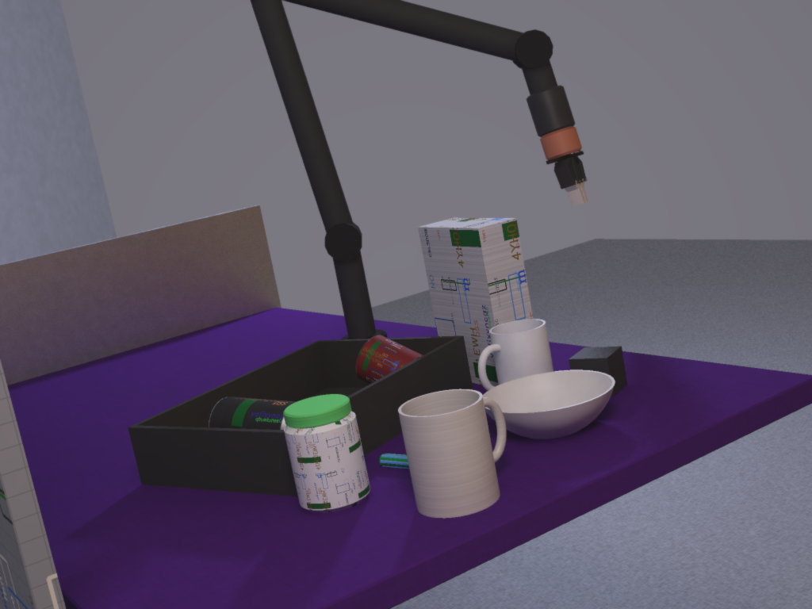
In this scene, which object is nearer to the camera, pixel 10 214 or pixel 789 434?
pixel 789 434

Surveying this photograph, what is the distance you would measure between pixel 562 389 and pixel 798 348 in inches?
121.72

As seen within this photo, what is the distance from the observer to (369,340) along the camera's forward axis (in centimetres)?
145.1

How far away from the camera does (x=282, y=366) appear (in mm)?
1549

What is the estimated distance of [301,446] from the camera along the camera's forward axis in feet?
3.641

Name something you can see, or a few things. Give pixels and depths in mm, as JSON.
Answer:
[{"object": "box", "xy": [475, 281], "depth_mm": 1439}, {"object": "mug", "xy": [452, 451], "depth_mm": 1038}]

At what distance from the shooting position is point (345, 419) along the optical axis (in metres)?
1.119

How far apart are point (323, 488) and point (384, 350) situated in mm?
353

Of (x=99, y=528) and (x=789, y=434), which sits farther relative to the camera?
(x=789, y=434)

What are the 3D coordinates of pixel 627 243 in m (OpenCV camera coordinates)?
(1.474, -0.409, 7.166)

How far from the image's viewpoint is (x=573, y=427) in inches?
47.24

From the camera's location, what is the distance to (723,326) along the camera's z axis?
463.3cm

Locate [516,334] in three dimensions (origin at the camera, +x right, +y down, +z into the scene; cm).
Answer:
(13.9, 3.7, 135.0)

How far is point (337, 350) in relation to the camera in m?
1.600

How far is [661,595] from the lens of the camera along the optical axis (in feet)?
8.004

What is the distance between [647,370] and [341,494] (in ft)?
1.639

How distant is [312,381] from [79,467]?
35.0cm

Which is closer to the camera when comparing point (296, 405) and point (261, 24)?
point (296, 405)
